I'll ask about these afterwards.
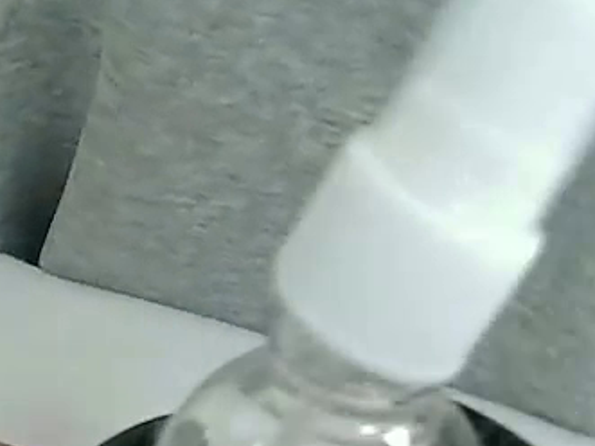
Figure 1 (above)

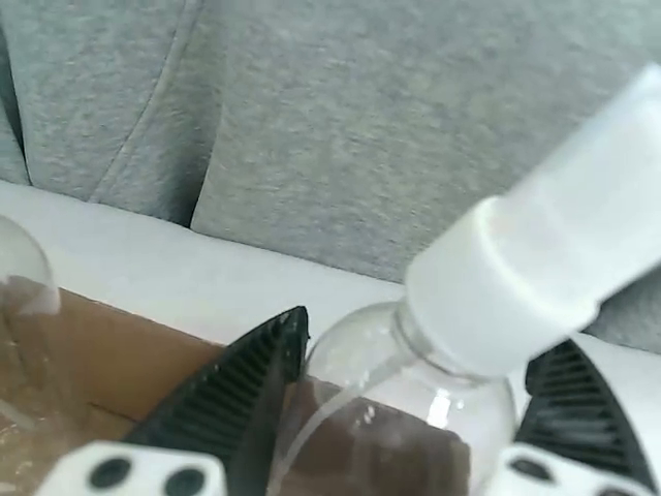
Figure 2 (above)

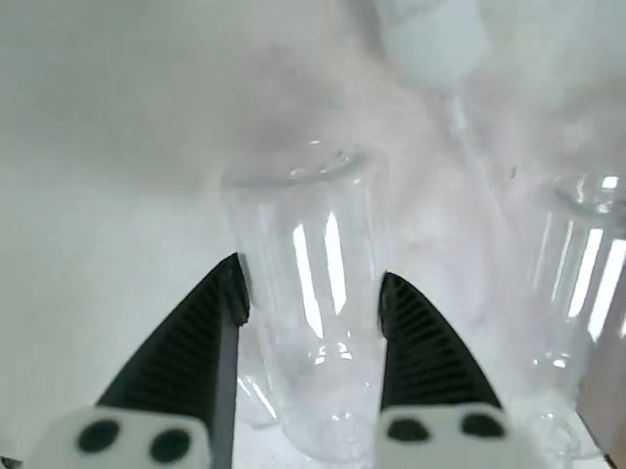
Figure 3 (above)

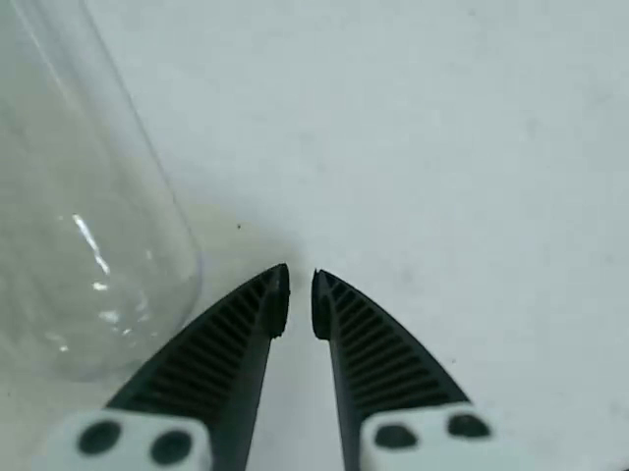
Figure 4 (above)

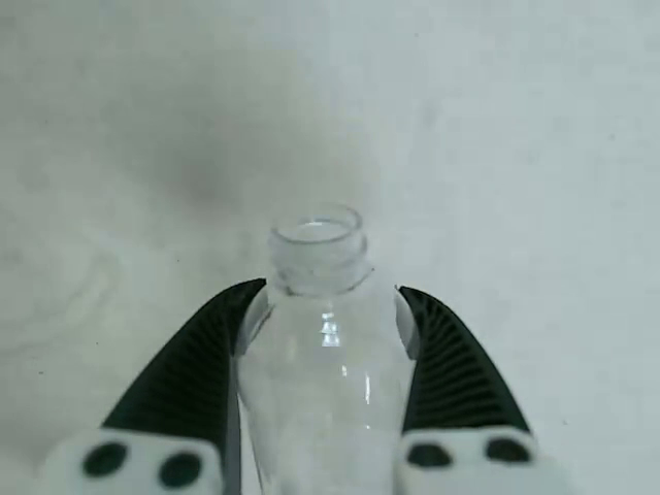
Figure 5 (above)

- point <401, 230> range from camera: 15.2 cm
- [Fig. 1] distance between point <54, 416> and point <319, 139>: 10.3 cm
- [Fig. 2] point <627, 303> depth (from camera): 25.2 cm
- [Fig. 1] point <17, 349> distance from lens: 23.6 cm
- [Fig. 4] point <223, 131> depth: 14.6 cm
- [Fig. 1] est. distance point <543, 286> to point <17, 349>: 15.1 cm
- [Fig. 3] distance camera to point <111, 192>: 14.6 cm
